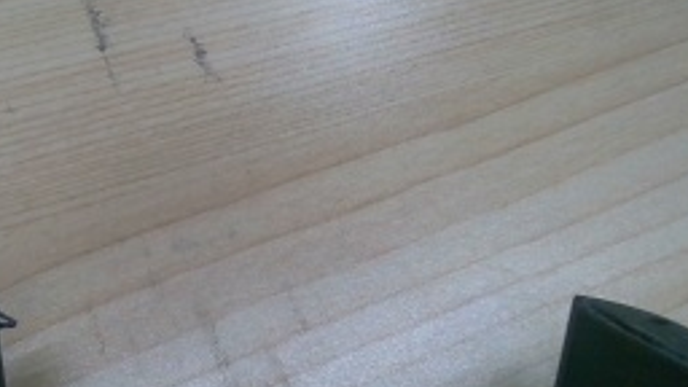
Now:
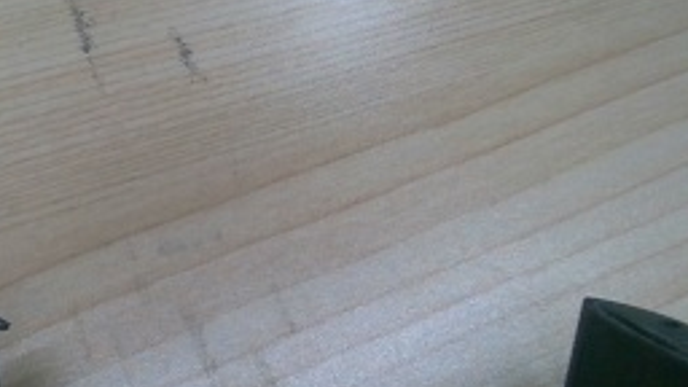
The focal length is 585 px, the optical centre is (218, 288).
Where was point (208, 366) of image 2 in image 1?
[220, 362]
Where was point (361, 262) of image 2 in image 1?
[373, 261]
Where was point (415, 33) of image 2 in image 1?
[427, 36]
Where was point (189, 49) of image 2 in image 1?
[203, 49]
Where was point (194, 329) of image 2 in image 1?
[207, 325]
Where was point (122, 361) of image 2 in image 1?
[135, 356]
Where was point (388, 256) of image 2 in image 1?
[400, 256]
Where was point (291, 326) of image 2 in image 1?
[303, 324]
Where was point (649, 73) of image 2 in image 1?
[660, 79]
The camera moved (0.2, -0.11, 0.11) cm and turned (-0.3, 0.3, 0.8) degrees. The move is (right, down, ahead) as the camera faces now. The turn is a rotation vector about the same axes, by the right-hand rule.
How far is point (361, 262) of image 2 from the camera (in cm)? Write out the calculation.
In image 1: (373, 261)
Lens distortion: small
With the camera's turn undone = (373, 261) rotated by (0.3, -0.3, -0.8) degrees = (369, 256)
Parallax in x = 369 - 361 = 8 px, too small to triangulate
Depth ~ 11.2 cm
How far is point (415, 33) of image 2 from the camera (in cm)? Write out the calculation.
In image 1: (427, 36)
Lens distortion: small
With the camera's turn undone = (427, 36) rotated by (0.3, -0.3, -0.8) degrees = (420, 30)
Parallax in x = 420 - 415 = 5 px, too small to triangulate
Depth ~ 13.9 cm
